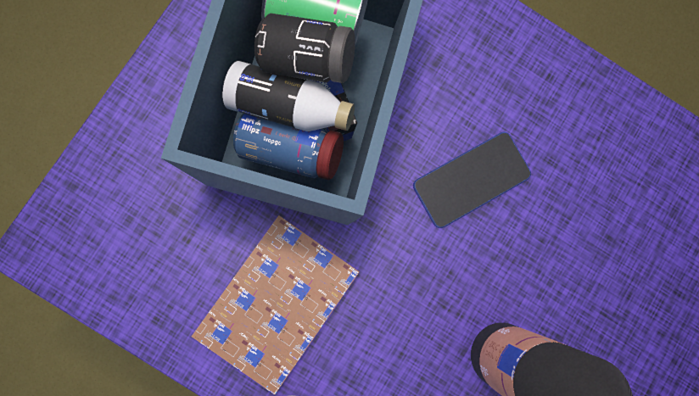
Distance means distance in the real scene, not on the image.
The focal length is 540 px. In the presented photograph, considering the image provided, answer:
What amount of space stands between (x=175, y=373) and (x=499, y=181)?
0.508 m

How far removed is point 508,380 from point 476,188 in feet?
0.868

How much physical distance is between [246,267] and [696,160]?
663mm

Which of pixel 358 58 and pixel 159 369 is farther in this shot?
pixel 358 58

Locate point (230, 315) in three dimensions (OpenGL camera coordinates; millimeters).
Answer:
(-154, -151, -694)

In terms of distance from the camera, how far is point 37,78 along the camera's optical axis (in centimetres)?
138.1

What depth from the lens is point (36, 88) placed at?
1.378 metres

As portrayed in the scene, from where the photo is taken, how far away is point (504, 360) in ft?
2.019

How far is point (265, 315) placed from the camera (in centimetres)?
69.7

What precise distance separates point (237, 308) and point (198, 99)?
289 mm

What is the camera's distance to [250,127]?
0.617m

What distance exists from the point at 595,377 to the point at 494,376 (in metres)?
0.169

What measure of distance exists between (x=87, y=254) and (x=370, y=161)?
0.423 metres

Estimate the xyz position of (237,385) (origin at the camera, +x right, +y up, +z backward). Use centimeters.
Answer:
(-14.8, -24.7, -70.8)

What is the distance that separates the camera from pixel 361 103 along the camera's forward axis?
752 mm

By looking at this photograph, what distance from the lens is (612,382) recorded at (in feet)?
1.566

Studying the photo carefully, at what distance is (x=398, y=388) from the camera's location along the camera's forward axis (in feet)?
2.370

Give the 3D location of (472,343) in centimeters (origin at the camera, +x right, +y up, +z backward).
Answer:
(16.9, -19.9, -73.5)

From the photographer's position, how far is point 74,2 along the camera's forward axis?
140.5cm
